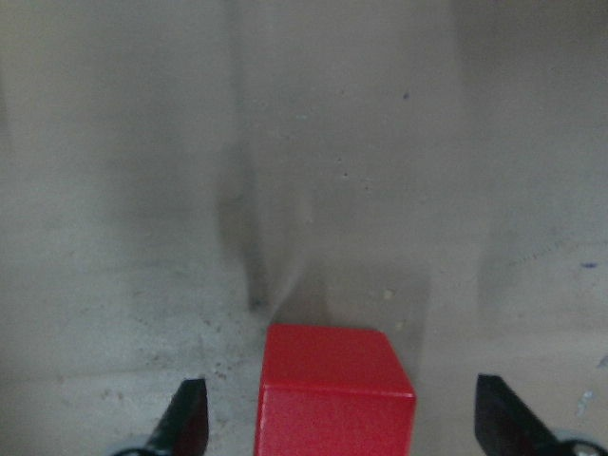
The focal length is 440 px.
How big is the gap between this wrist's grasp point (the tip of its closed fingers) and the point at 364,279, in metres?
0.043

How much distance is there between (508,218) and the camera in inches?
6.96

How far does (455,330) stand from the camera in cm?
18.5

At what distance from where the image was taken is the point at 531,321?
18.5 cm

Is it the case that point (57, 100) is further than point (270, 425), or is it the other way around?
point (57, 100)

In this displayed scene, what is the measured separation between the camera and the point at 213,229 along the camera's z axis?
0.573 ft

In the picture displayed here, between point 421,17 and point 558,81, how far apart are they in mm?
58

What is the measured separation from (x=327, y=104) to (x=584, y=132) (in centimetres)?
10.1

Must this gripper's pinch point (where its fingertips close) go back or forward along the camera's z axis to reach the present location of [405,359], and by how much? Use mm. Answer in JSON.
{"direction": "forward", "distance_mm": 26}

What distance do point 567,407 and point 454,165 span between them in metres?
0.119

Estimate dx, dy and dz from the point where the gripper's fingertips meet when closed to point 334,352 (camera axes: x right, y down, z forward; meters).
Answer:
(-0.001, -0.012, 0.001)

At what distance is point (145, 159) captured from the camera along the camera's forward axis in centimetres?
16.9

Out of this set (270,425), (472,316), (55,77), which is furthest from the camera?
(472,316)

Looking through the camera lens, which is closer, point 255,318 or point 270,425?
point 270,425

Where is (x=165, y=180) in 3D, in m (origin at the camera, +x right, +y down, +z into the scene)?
(-0.054, -0.018, 0.171)

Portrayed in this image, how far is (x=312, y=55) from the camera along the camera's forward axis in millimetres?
164

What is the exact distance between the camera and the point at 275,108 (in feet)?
0.548

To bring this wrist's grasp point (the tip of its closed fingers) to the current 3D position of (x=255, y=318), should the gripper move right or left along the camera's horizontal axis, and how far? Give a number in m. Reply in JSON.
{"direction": "left", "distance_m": 0.033}

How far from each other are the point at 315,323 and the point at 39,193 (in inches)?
4.73

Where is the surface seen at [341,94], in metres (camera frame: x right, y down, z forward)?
(0.013, -0.050, 0.167)

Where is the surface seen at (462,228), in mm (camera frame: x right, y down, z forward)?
(62, 0, 177)

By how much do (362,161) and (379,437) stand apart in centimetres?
9.8

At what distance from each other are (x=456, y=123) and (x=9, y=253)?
18.2cm

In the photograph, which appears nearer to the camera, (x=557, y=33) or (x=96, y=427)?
(x=557, y=33)

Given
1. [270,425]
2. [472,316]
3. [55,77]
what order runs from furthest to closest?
[472,316]
[55,77]
[270,425]

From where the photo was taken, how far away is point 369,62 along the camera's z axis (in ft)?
0.541

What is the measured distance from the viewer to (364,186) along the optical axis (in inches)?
6.81
